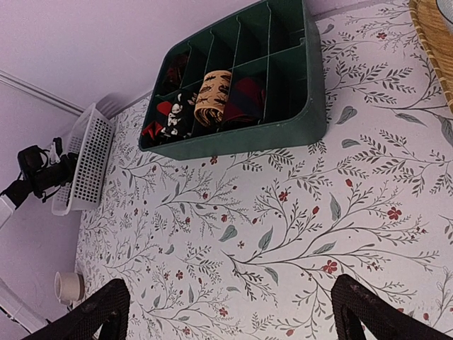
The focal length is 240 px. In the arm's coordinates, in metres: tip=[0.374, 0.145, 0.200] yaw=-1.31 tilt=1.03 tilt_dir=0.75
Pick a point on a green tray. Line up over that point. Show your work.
Green tray: at (283, 132)
Where the gripper would land: (337, 269)
Gap right in the image: about -0.021 m
Gap up in the image: about 0.147 m
Image right, in the arm's axes = (cos(yaw), sin(yaw)) = (cos(-1.31), sin(-1.31)) = (0.258, -0.966)
Image up, in the arm's axes = (-sin(yaw), cos(yaw)) = (0.966, 0.258)
Move = gap right * image right + gap up * image up = -0.021 * (0.258, -0.966) + 0.147 * (0.966, 0.258) = (0.137, 0.058) m
New position = tip + move = (0.374, 0.145) + (0.137, 0.058) = (0.511, 0.203) m
Distance to move = sqrt(0.137^2 + 0.058^2) = 0.149 m
Lined up already (within 0.02 m)? 0.149 >= 0.02, so no
